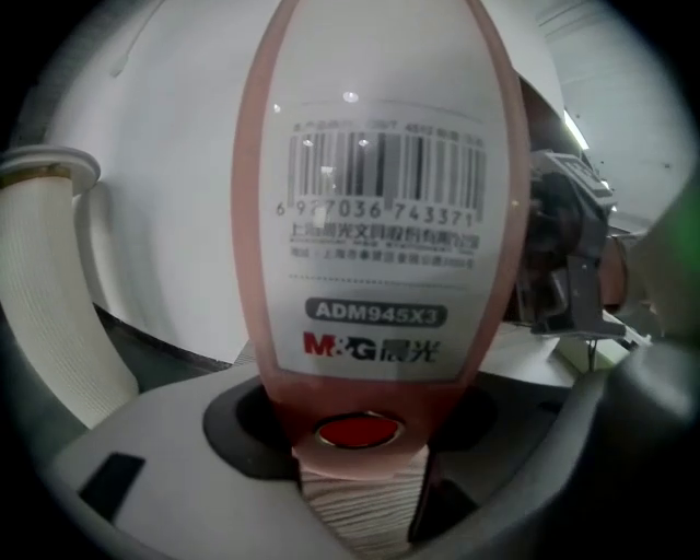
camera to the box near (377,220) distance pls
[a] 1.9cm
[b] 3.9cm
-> b
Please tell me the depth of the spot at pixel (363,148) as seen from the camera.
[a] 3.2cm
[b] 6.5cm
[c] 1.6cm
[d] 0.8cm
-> a
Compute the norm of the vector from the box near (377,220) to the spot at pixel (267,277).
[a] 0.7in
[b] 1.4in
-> b
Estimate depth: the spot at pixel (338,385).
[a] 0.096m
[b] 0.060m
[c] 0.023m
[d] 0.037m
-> b
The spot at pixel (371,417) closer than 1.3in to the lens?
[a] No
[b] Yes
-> a
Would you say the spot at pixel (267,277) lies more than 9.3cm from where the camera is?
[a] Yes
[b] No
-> b
